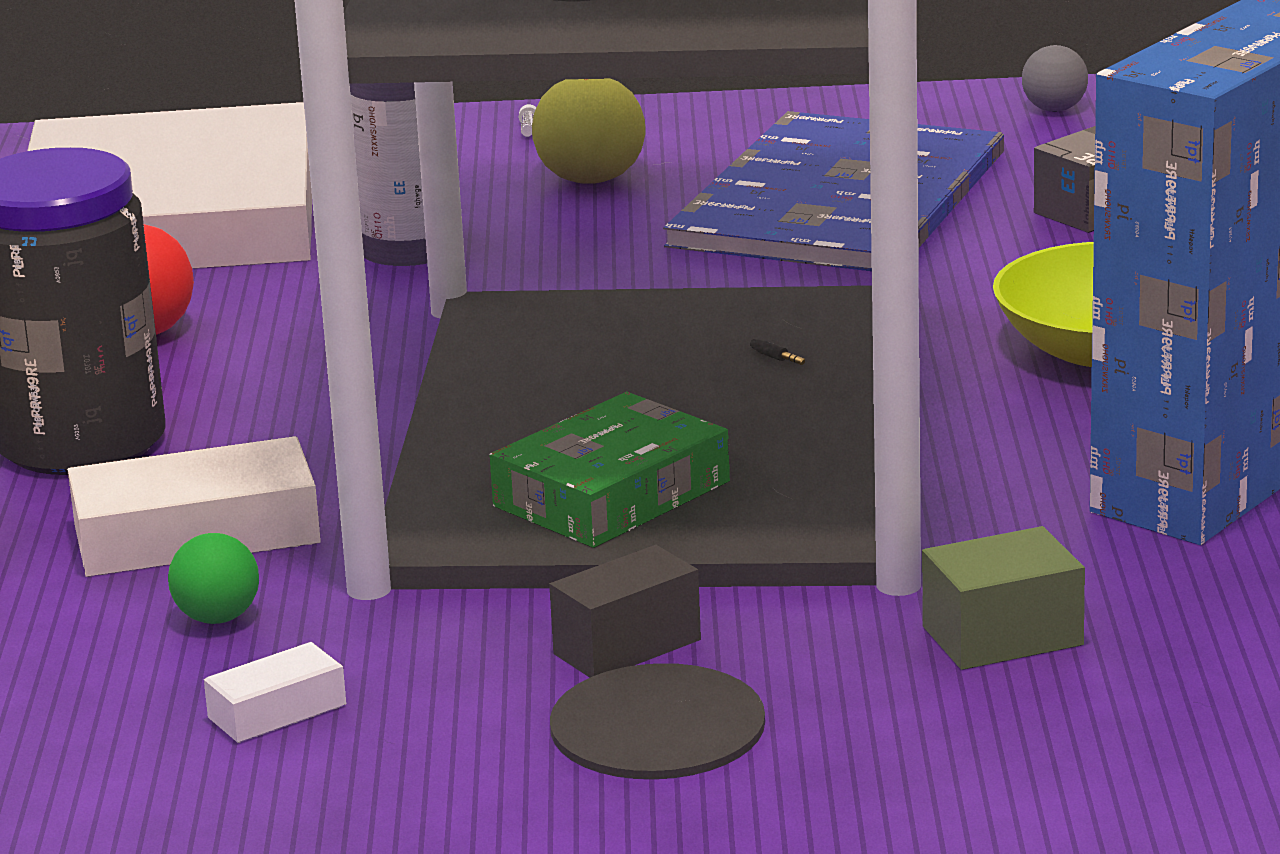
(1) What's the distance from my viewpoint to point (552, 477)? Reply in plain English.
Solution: The depth at point (552, 477) is 1.52 metres.
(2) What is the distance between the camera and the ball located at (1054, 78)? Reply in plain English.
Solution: The distance from the camera to the ball located at (1054, 78) is 2.02 metres.
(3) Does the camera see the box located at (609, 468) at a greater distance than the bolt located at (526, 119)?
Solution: No
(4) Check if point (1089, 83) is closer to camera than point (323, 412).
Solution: No
